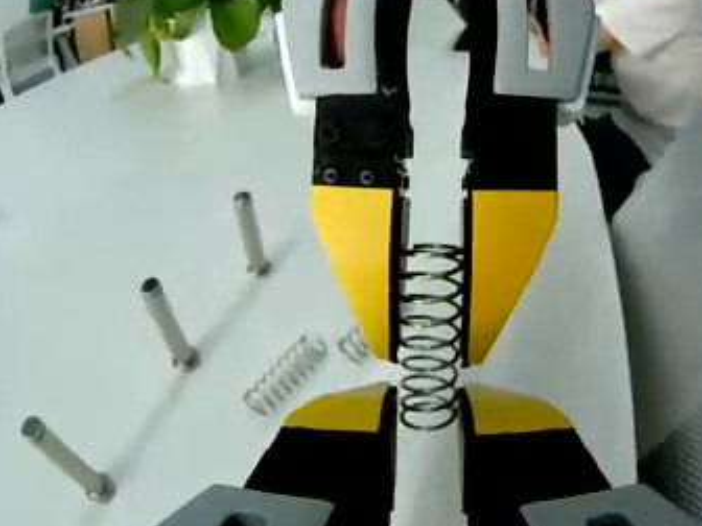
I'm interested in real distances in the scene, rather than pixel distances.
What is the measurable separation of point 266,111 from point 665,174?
45.2cm

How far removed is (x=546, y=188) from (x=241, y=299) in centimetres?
21.6

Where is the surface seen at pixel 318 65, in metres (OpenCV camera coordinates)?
(-0.009, -0.047, 0.099)

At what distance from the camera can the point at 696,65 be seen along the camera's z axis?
0.600 meters

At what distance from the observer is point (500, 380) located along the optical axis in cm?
21.1

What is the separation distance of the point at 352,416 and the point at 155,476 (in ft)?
0.476

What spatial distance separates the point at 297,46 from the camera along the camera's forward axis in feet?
0.326

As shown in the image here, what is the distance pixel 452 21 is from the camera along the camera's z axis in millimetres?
1037

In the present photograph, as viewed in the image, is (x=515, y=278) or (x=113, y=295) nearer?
(x=515, y=278)

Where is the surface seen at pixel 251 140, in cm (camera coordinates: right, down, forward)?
(-11.0, -12.9, 46.1)

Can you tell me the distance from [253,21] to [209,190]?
321mm

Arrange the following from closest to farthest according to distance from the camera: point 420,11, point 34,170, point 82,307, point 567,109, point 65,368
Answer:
point 567,109
point 65,368
point 82,307
point 34,170
point 420,11

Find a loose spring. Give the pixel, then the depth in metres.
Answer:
(283, 374), 0.217 metres

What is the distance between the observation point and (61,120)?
1.959 ft

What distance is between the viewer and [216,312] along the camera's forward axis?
265 millimetres

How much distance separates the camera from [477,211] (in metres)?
0.097

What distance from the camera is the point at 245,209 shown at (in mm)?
257

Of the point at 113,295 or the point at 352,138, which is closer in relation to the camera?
the point at 352,138
